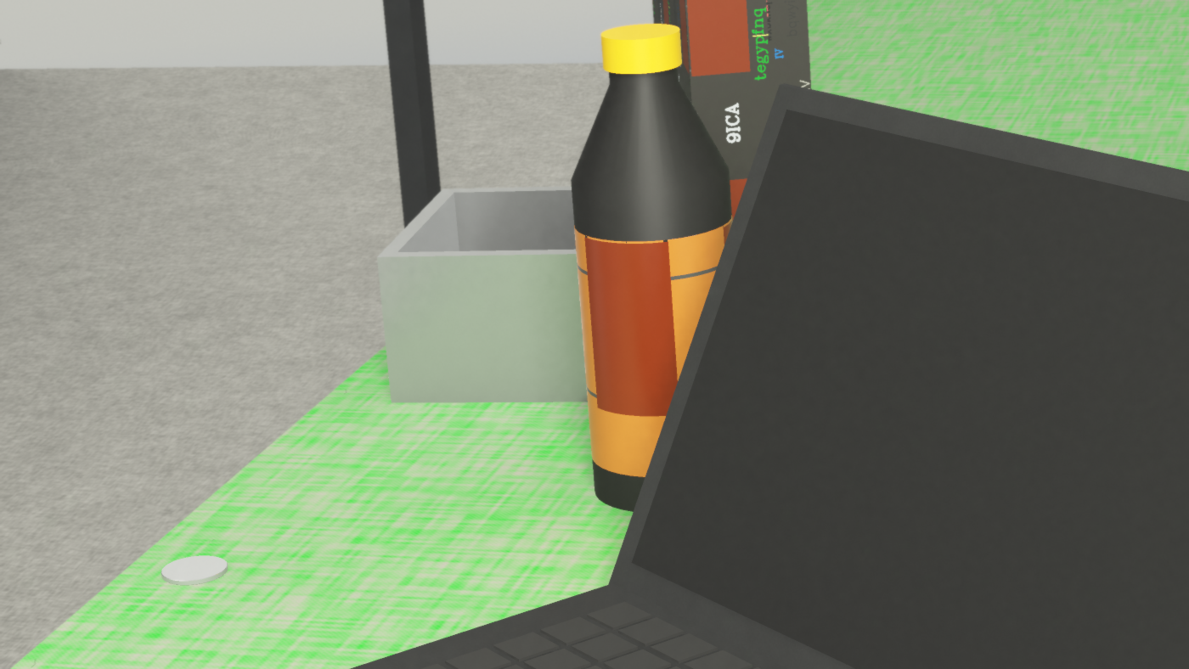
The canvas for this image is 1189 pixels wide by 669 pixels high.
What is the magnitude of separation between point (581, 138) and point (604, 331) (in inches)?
167.23

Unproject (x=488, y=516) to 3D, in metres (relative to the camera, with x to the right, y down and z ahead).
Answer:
(-0.041, 0.071, 1.109)

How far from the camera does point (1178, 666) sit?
0.796 m

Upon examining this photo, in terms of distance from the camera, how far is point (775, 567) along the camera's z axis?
0.937 m

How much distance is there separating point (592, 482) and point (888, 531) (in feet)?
0.838

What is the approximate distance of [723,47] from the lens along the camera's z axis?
134.1 centimetres

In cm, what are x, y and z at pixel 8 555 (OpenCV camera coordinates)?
(-70.8, 26.7, 342.1)

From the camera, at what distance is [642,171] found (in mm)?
1062

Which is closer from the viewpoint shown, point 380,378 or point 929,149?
point 929,149

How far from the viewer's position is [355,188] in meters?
5.074

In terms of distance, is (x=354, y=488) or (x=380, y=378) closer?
(x=354, y=488)

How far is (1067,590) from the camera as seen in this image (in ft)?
2.742

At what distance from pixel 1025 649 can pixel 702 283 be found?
274 mm

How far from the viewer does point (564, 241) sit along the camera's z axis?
133.2cm

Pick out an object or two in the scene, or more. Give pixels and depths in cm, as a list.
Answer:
- coin [194, 570]: 107.1 cm

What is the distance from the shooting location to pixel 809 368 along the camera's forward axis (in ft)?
3.113

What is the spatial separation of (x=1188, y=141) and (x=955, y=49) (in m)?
0.312

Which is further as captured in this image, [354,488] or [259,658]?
[354,488]
